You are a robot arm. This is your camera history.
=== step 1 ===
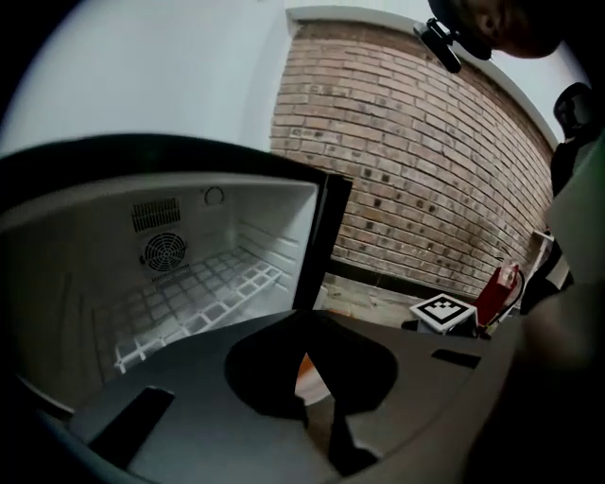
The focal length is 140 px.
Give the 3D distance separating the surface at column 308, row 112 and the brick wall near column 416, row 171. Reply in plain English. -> The surface at column 308, row 112 and the brick wall near column 416, row 171 are 0.555 meters apart.
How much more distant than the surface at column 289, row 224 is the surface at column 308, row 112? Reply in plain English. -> Along the optical axis, the surface at column 308, row 112 is offset behind the surface at column 289, row 224 by 0.257 meters.
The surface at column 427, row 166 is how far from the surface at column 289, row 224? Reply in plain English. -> Measured in 3D, the distance from the surface at column 289, row 224 to the surface at column 427, row 166 is 0.689 meters.
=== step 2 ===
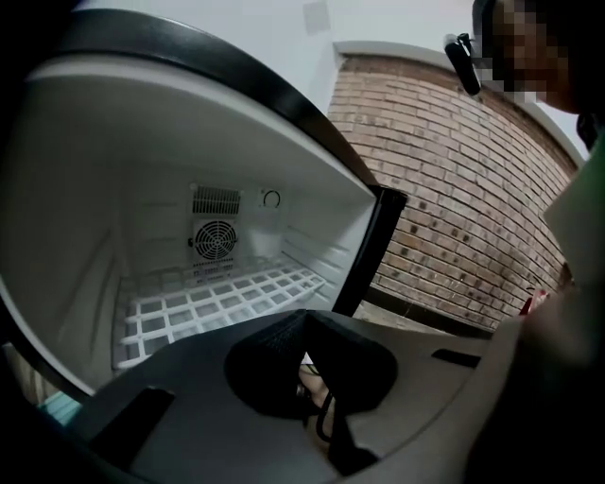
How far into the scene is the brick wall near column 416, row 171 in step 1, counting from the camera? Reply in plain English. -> The estimated depth of the brick wall near column 416, row 171 in step 1 from the camera is 0.501 meters.
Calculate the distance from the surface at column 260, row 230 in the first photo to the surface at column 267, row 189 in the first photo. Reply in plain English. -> Between the surface at column 260, row 230 in the first photo and the surface at column 267, row 189 in the first photo, the distance is 0.089 meters.
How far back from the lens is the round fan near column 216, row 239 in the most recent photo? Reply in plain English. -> The range from the camera to the round fan near column 216, row 239 in the most recent photo is 0.241 meters.
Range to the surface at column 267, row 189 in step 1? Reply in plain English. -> The distance between the lens and the surface at column 267, row 189 in step 1 is 0.258 meters.
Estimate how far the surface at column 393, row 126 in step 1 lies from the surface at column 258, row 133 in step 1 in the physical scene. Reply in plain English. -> The distance separating the surface at column 258, row 133 in step 1 and the surface at column 393, row 126 in step 1 is roughly 0.597 meters.
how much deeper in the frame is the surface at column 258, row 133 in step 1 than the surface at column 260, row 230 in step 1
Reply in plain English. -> Depth-wise, the surface at column 258, row 133 in step 1 exceeds the surface at column 260, row 230 in step 1 by 0.236 meters.
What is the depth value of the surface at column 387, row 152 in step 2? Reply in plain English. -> The surface at column 387, row 152 in step 2 appears at a camera distance of 0.549 meters.
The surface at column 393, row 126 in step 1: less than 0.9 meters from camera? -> Yep
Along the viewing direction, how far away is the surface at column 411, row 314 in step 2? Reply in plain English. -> Looking through the camera, the surface at column 411, row 314 in step 2 is about 0.595 meters away.
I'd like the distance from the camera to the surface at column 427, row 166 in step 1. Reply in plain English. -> The distance from the camera to the surface at column 427, row 166 in step 1 is 0.477 meters.
